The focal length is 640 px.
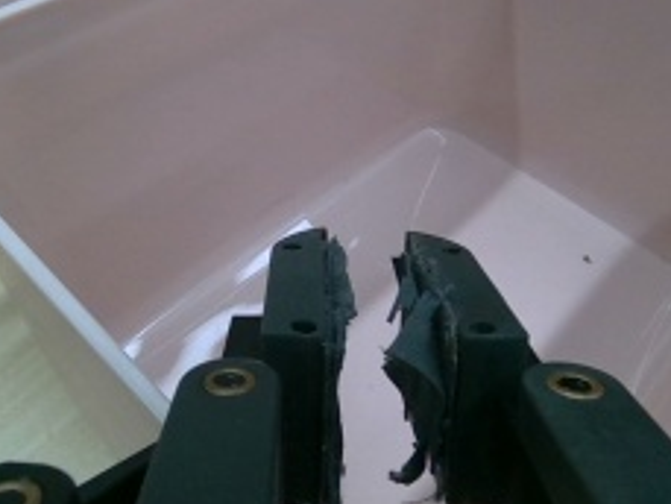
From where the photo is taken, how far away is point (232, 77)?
0.625 ft

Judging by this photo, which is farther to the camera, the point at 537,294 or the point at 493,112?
the point at 493,112

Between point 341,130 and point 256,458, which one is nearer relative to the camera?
point 256,458

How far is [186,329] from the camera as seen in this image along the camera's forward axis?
227mm

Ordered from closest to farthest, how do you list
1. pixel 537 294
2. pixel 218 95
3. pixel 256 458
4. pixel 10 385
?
pixel 256 458 → pixel 218 95 → pixel 10 385 → pixel 537 294

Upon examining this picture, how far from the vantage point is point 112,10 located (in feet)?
0.48

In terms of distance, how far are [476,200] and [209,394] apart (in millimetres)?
225

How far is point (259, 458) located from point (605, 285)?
0.743 feet

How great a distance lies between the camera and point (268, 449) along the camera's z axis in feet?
0.20

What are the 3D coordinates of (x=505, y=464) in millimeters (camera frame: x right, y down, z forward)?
(21, 26, 80)

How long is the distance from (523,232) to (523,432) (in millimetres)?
207

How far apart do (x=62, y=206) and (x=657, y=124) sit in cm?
20.8

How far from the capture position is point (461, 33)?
0.851 feet

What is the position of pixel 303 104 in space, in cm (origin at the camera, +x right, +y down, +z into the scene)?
(-1.2, -5.3, 22.6)

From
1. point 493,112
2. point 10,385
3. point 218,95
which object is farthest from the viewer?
point 493,112

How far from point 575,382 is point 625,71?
19.8 centimetres

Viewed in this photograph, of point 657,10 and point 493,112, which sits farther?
point 493,112

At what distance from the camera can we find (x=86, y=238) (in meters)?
0.18

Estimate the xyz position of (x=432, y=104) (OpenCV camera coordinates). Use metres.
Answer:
(0.043, -0.067, 0.289)

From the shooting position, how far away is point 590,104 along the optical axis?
25.2 centimetres

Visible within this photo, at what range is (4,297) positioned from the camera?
0.763 ft

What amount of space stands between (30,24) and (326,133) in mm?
131

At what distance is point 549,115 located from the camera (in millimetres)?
267
